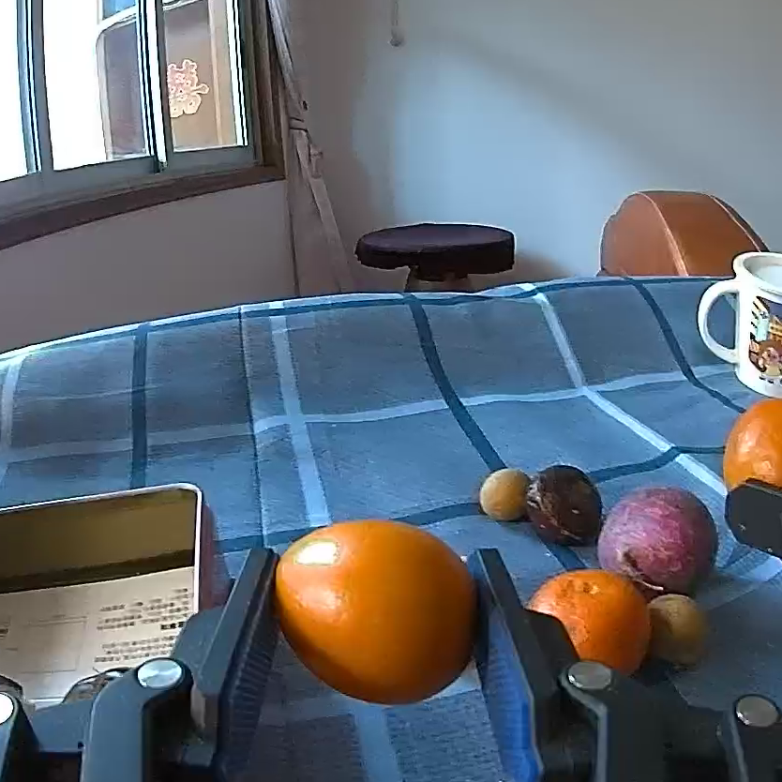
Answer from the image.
* **far object the dark round fruit at (563, 503) vs the round orange fruit at (375, 605):** dark round fruit
* **width across the round orange fruit at (375, 605) (m):** 0.04
